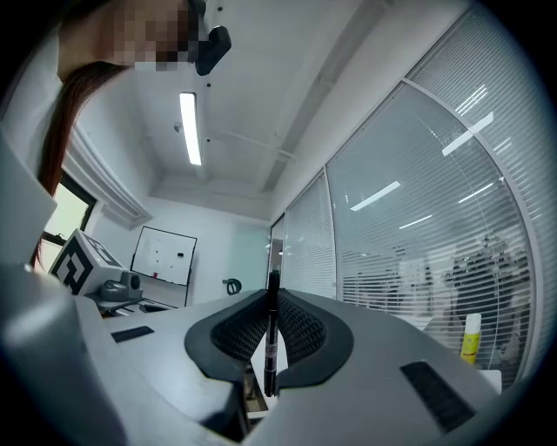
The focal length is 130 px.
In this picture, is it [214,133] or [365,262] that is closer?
[365,262]

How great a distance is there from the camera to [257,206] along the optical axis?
3.042 meters

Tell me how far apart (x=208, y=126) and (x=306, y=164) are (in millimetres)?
1833

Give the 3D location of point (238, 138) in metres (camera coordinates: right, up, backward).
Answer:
(-0.721, 1.522, -2.119)

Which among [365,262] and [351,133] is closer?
[365,262]

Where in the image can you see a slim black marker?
(271, 348)

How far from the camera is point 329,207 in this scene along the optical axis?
1138 millimetres

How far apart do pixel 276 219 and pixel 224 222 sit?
3.630 feet

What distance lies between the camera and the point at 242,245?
2.604 metres

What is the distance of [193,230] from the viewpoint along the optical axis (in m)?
2.397

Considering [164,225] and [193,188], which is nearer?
[164,225]

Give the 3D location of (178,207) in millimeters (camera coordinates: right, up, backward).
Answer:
(-2151, 310, -2441)

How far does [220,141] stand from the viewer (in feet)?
6.966

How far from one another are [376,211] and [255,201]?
2.672m

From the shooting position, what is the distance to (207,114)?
5.403ft

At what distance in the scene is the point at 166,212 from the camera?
2.315m

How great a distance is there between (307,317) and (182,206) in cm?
321.9

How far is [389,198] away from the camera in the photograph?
2.031 ft
